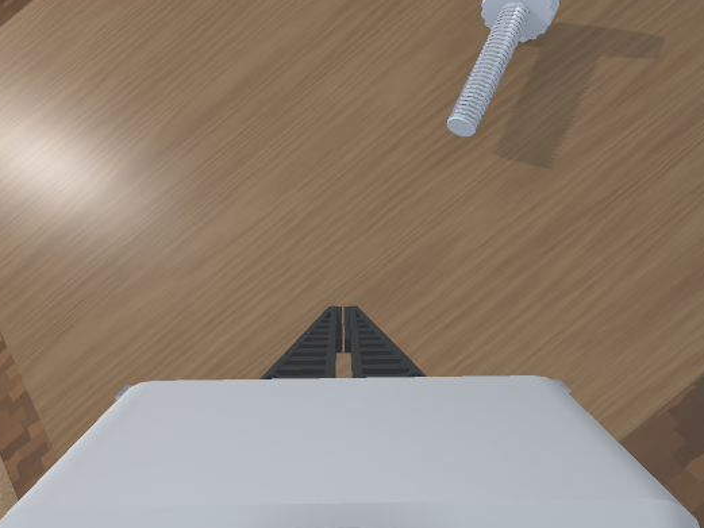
Pixel (338, 103) is how far from the camera in m?
Answer:
~0.303 m
Tell me the distance between pixel (219, 367) and the bolt seen at (516, 10). Use m.
Answer:
~0.314 m
Pixel (46, 172) is how far from the camera in m?
Answer:
~0.338 m
Give me the range from the camera to the bolt seen at (516, 10). Use m.
Answer:
~0.258 m
how much deeper in the frame is pixel (441, 178) than pixel (608, 312)
Use m.
Answer:
~0.037 m
need distance pixel (396, 114) to pixel (622, 161)
Use m.
Answer:
~0.154 m
